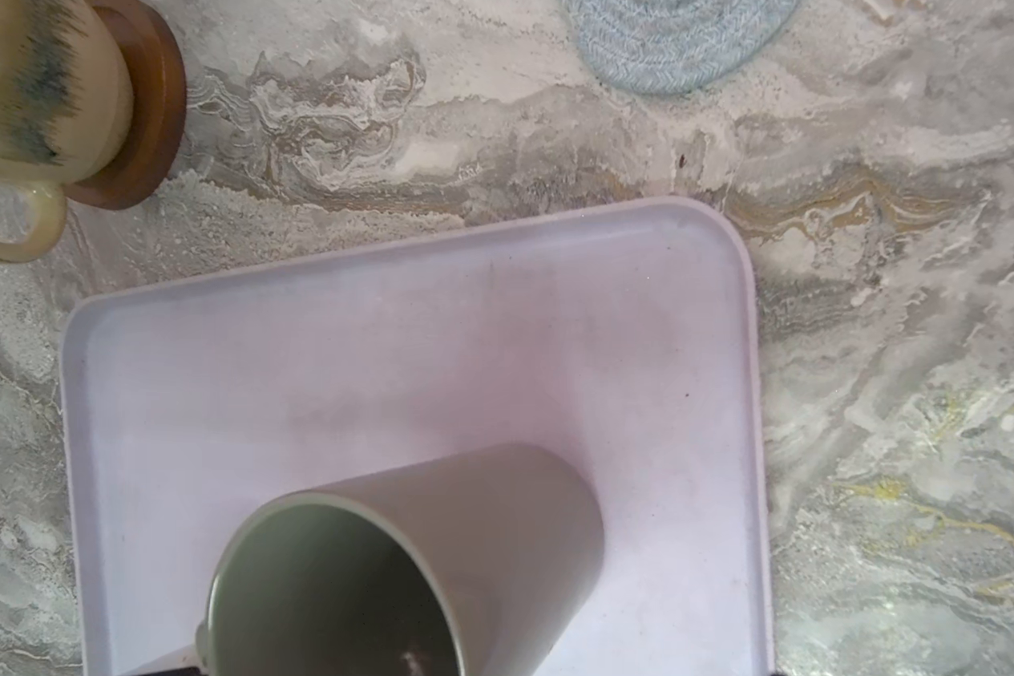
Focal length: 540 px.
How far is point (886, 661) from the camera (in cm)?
20.2
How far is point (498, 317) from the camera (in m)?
0.240
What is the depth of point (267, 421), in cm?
28.2
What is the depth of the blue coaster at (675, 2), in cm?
21.1
